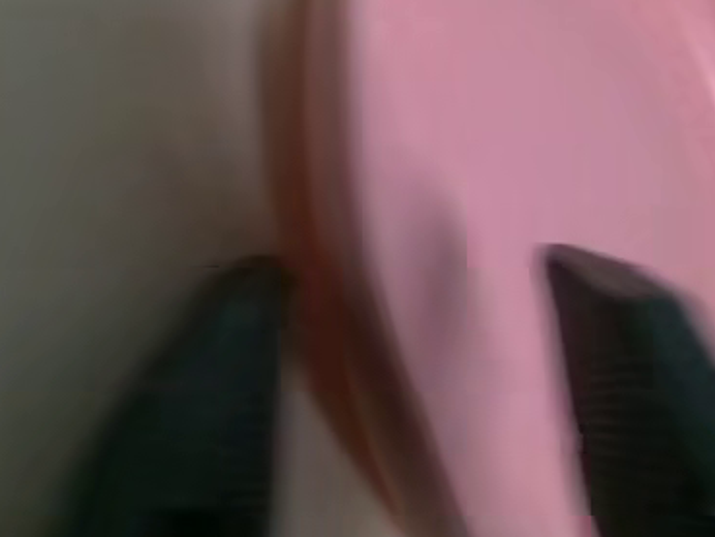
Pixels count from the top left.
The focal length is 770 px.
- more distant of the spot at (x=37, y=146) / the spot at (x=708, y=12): The spot at (x=708, y=12)
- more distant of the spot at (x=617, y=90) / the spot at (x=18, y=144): The spot at (x=617, y=90)
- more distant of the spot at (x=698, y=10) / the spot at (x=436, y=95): The spot at (x=698, y=10)
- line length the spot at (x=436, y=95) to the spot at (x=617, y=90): 3.1 inches
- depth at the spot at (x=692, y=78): 9.0 inches
